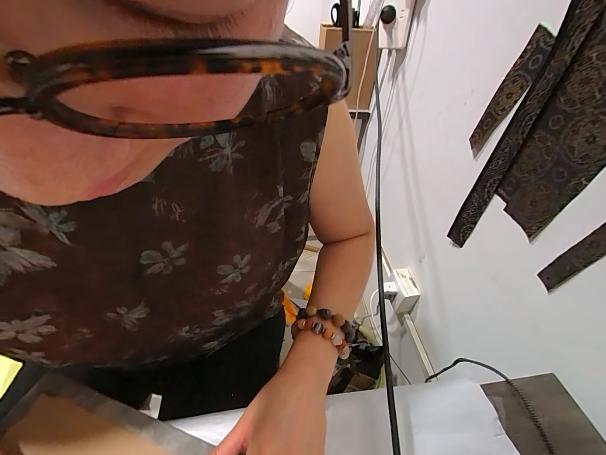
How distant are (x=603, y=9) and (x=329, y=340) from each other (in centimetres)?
48.0

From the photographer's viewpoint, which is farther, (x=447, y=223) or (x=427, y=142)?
(x=427, y=142)

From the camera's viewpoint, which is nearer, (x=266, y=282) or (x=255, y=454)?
(x=255, y=454)

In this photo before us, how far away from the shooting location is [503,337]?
0.405 m

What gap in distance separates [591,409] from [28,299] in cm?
54.4

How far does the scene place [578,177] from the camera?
0.309 m

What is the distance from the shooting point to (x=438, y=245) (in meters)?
0.565

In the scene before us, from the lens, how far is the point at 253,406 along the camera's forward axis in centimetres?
25.3

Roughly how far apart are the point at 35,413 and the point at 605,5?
748 millimetres

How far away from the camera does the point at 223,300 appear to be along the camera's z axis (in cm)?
25.4

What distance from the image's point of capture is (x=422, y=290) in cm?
64.4

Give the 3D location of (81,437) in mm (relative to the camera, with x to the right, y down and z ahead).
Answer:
(-217, 205, 251)

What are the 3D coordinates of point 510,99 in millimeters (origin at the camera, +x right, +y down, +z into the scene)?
(320, -197, 395)

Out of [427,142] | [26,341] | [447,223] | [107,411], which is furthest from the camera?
[427,142]

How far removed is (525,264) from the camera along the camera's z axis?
371 millimetres

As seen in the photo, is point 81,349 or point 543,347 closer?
point 81,349

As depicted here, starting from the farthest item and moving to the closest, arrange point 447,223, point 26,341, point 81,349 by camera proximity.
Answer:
point 447,223, point 81,349, point 26,341

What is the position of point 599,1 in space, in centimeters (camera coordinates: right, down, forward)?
(33.5, -25.5, 28.9)

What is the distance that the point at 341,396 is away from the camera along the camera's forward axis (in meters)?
0.295

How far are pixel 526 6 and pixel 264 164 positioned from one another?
19.07 inches

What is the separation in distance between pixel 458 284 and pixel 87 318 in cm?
56.4

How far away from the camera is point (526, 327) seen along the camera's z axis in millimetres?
361

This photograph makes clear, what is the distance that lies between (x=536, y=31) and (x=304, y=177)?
40.7 cm
